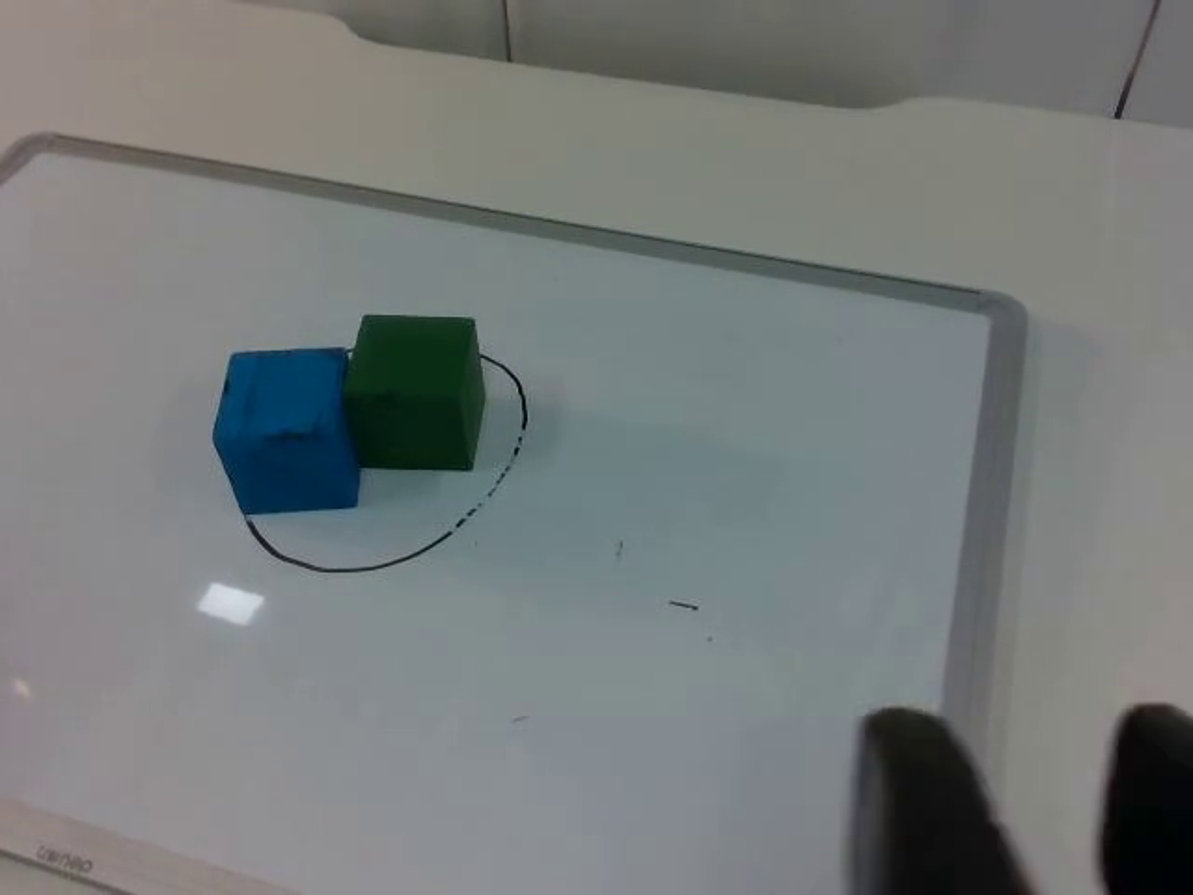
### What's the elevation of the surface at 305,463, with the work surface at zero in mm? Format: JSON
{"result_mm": 35}

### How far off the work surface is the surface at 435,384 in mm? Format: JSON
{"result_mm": 55}

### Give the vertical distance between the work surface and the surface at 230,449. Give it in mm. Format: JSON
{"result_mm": 48}

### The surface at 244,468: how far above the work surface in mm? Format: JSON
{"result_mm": 37}

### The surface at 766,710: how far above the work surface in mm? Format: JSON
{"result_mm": 0}

